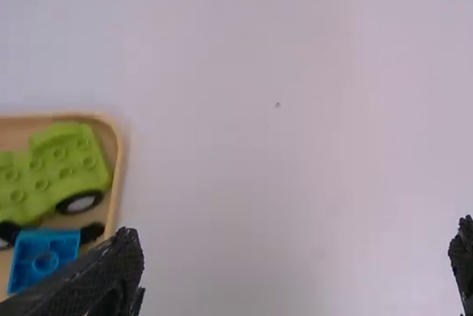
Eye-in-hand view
### Horizontally in the frame, is the hand to the right or left of the lime green build at (72, 162)?
Right.

### Which direction should the gripper move sideways to line up with the blue block at (43, 258)?
Left.

